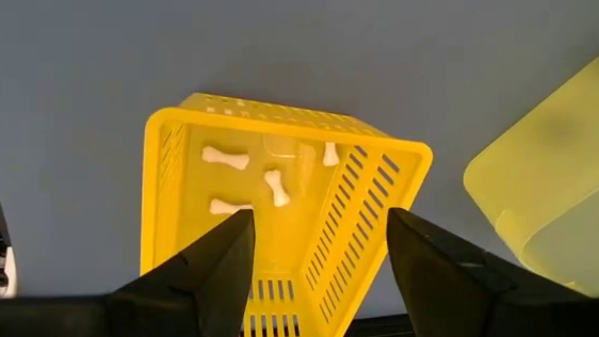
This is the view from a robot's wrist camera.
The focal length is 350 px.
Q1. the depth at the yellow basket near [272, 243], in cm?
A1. 23.2 cm

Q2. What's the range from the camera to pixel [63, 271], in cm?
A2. 21.5 cm

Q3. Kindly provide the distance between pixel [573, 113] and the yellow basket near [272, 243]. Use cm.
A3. 19.2 cm

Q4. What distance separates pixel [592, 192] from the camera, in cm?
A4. 16.3 cm

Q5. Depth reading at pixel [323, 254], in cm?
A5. 22.3 cm

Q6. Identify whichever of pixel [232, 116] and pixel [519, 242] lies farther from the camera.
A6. Pixel [519, 242]

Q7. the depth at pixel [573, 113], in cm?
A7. 19.2 cm

